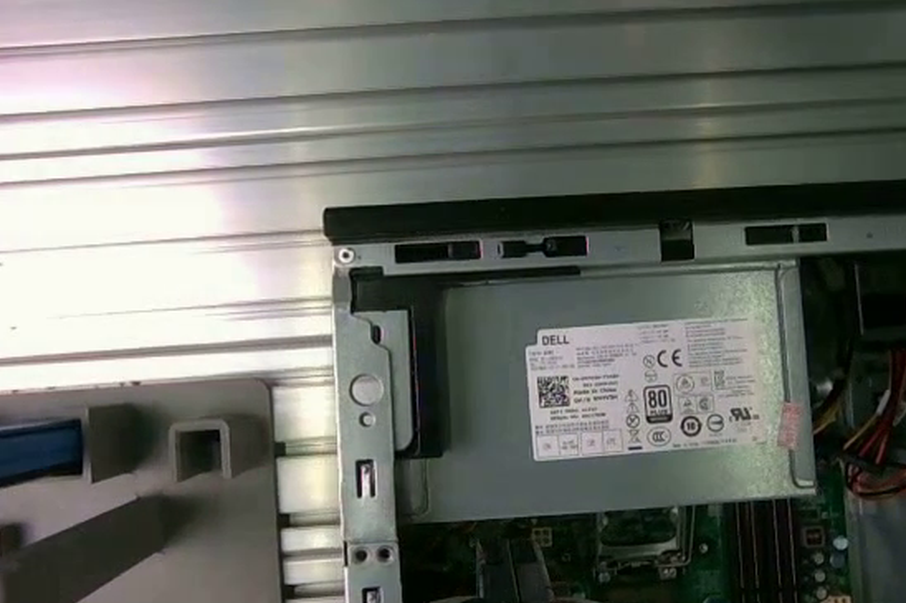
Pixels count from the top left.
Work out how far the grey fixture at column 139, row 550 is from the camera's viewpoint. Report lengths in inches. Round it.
13in
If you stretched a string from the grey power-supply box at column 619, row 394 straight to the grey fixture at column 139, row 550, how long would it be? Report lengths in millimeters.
266mm
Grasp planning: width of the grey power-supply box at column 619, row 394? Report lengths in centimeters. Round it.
8cm
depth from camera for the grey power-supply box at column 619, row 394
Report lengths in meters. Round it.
0.21m
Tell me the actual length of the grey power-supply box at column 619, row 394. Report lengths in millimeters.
119mm
